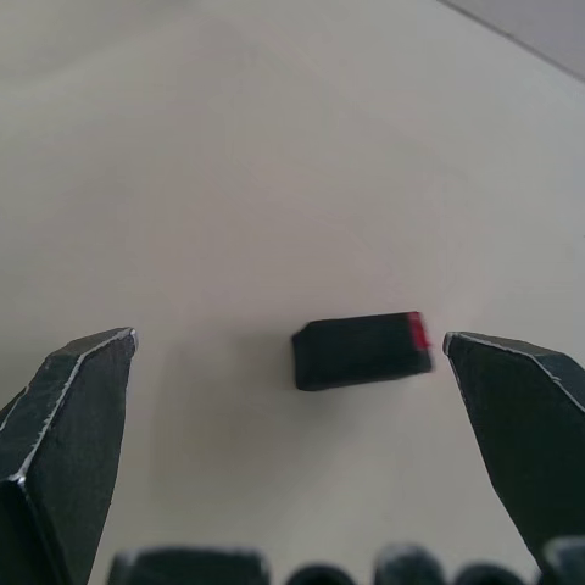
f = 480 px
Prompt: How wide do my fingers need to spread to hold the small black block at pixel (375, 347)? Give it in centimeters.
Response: Roughly 1.6 centimeters

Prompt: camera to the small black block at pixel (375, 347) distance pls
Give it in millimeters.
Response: Roughly 116 millimeters

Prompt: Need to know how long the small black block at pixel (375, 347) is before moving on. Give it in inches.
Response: Roughly 1.2 inches

